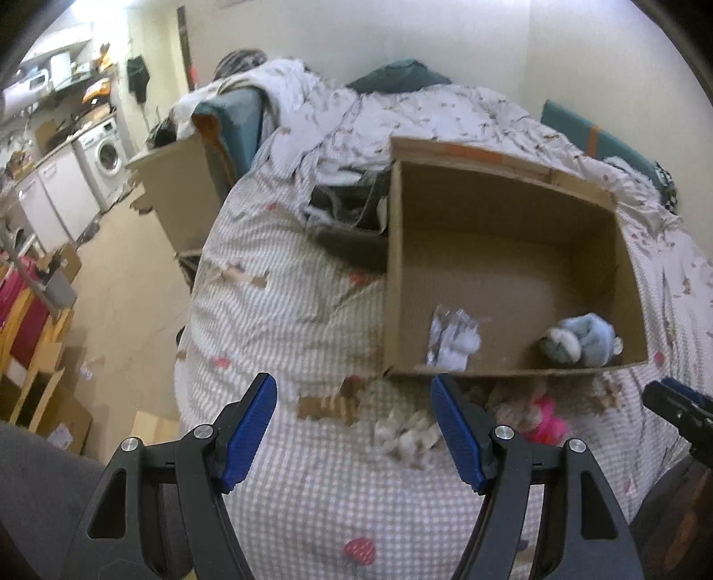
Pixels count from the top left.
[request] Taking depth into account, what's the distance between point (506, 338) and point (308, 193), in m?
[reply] 0.363 m
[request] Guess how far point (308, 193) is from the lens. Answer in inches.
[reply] 16.7 in
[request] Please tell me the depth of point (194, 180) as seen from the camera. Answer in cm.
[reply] 64.1 cm
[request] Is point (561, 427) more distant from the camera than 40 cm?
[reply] no
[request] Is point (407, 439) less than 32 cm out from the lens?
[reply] yes
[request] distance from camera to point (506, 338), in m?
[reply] 0.264 m
